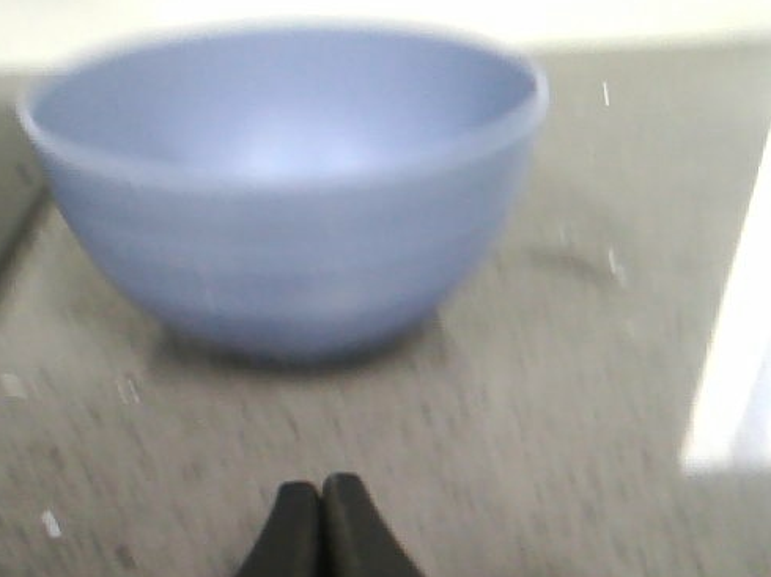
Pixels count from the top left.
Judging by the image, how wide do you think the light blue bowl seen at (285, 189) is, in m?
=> Approx. 0.120 metres
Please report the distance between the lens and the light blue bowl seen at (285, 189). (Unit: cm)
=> Approx. 16.6 centimetres
